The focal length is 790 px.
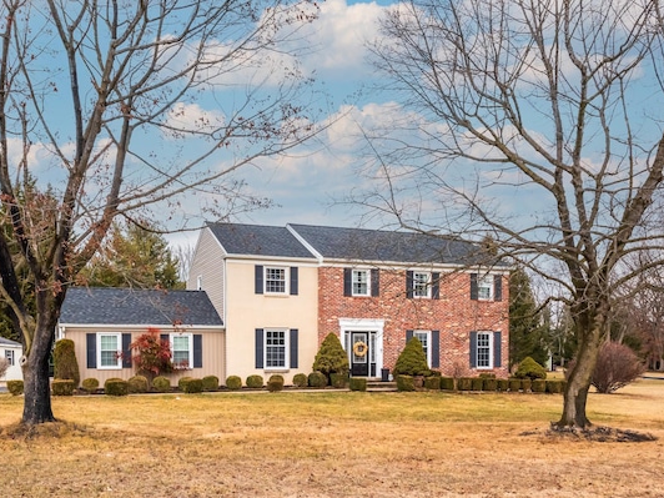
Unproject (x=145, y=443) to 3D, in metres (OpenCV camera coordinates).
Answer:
(-3.10, 3.23, 13.06)

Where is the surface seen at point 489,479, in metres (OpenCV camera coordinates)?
(2.00, 2.93, 10.07)

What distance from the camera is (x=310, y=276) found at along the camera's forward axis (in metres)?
30.8

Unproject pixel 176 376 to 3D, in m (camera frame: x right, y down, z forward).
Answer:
(-5.71, 4.68, 28.93)

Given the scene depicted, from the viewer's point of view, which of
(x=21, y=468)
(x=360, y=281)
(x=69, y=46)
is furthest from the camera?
(x=360, y=281)

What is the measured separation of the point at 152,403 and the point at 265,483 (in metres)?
13.3

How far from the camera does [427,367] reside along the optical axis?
1206 inches

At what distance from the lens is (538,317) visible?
1698 cm

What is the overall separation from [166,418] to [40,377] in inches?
189

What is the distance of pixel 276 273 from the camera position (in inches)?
1189

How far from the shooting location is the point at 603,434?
14.5 meters

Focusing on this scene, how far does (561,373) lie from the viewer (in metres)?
51.6

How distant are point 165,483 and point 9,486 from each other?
1.76 meters

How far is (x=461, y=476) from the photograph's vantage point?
1031 cm

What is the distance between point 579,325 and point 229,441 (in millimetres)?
6762

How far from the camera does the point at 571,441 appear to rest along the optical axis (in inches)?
552

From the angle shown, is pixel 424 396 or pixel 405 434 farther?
pixel 424 396

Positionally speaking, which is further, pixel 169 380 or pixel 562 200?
pixel 169 380

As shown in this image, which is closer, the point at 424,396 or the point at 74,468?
the point at 74,468

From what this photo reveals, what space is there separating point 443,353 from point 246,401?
11754 mm

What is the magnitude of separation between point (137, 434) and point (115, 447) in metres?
1.72

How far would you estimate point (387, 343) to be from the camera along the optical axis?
31.6 meters

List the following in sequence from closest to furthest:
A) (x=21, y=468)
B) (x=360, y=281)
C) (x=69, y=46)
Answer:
(x=21, y=468) < (x=69, y=46) < (x=360, y=281)
